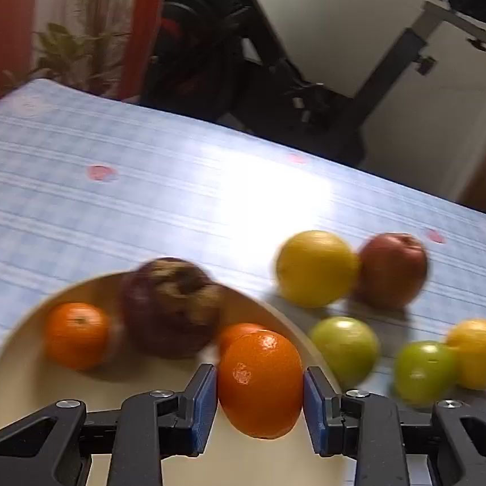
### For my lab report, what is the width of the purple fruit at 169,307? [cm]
5.5

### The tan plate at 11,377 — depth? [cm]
19.3

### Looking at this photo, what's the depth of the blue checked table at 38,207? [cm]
31.2

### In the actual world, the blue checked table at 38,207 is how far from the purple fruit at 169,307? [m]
0.180

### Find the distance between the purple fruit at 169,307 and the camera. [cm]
21.5

